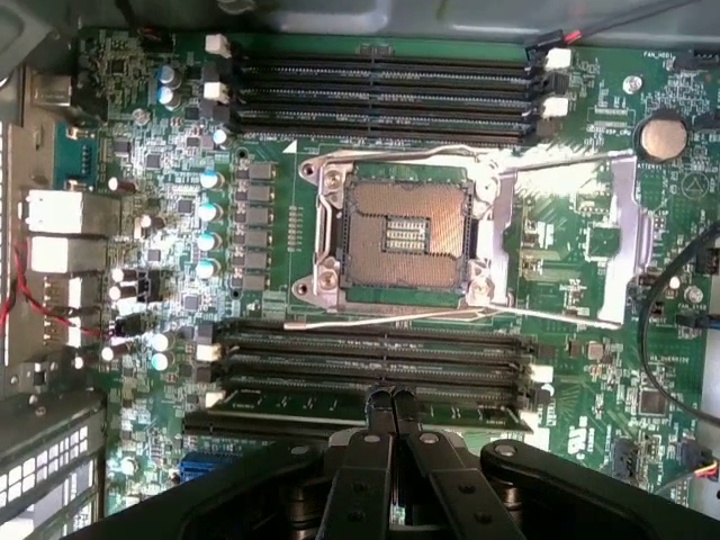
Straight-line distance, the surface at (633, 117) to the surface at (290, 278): eighteen centimetres.
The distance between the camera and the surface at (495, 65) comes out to twenty centimetres.
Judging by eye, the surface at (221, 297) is twenty-one centimetres from the camera.
